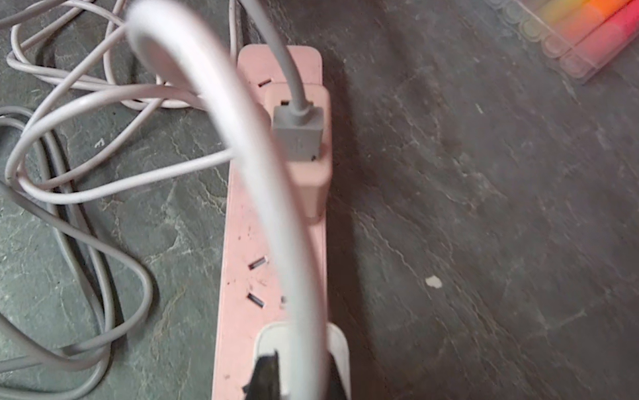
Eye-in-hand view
(1) What's the camera's distance to the spot at pixel (79, 134)?
[A] 22.7 centimetres
[B] 40.4 centimetres
[C] 71.6 centimetres
Solution: [A]
(2) Is the spot at pixel (382, 153) nearer than 40 centimetres to the camera or not?
[A] No
[B] Yes
Solution: [B]
(3) What depth does the camera see the spot at pixel (409, 256) at?
[A] 22.9 centimetres
[B] 40.7 centimetres
Solution: [A]
(4) Distance between the spot at pixel (458, 313) and the spot at pixel (409, 256) please
[A] 3.1 centimetres
[B] 5.8 centimetres
[C] 1.7 centimetres
Solution: [A]
(5) How far is the spot at pixel (178, 219) from where the picture was taken?
[A] 22.0 centimetres
[B] 37.5 centimetres
Solution: [A]
